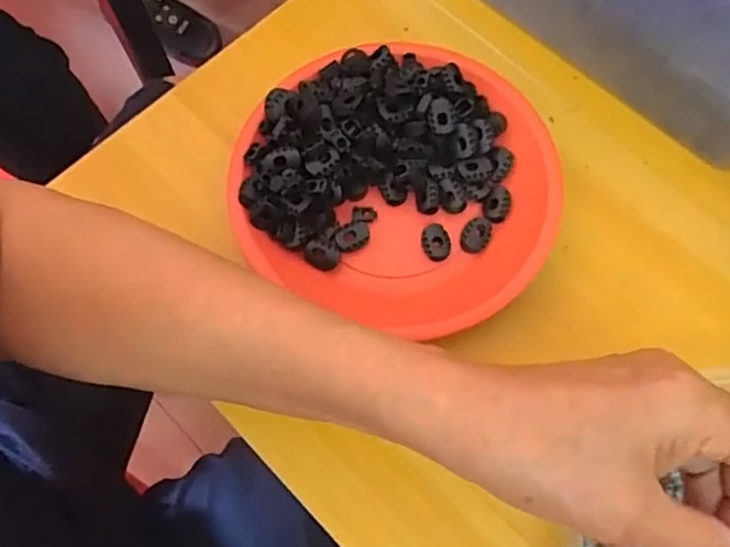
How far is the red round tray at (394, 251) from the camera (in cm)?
39.2
